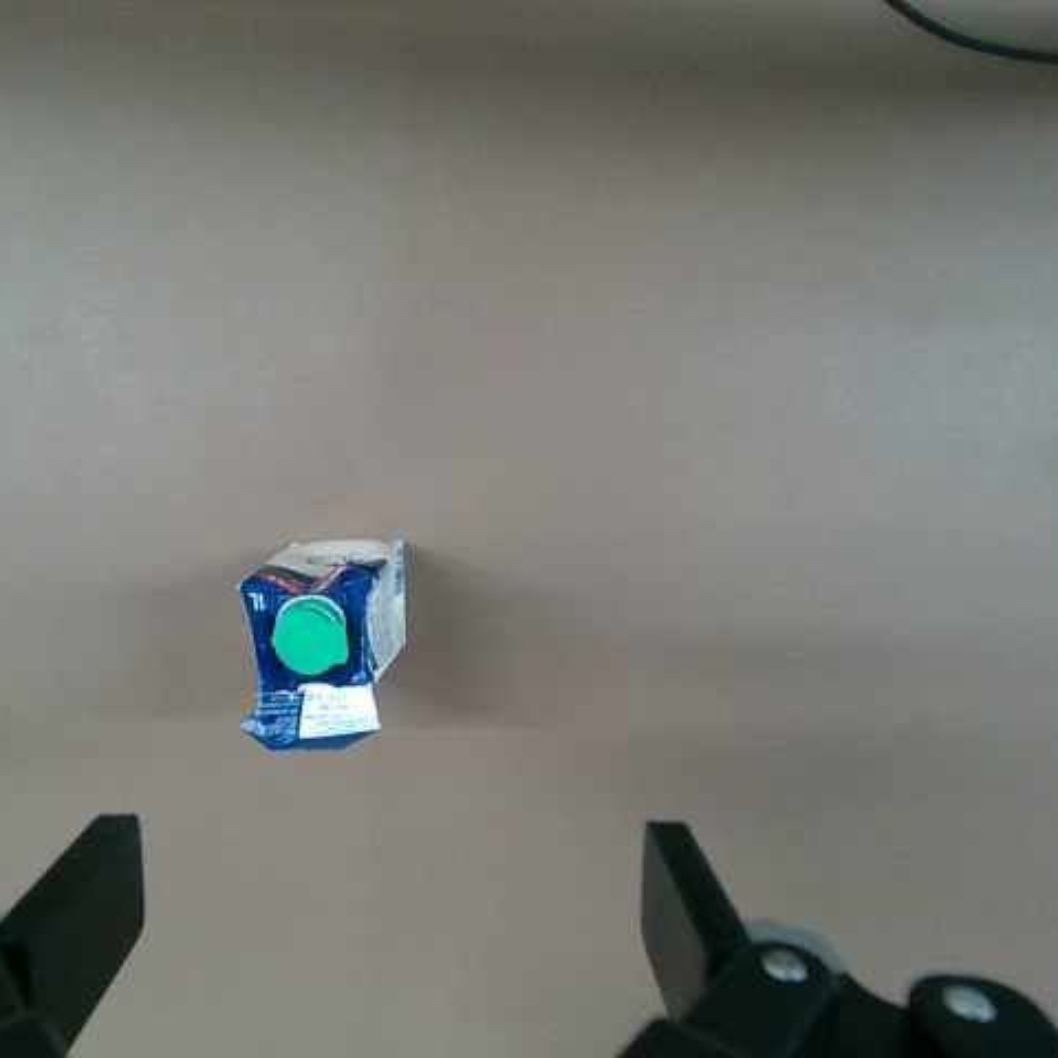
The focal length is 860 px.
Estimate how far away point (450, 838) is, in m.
0.576
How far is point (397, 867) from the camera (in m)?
0.577
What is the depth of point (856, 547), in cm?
56.1
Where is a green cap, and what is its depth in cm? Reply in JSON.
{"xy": [311, 638], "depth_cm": 36.8}
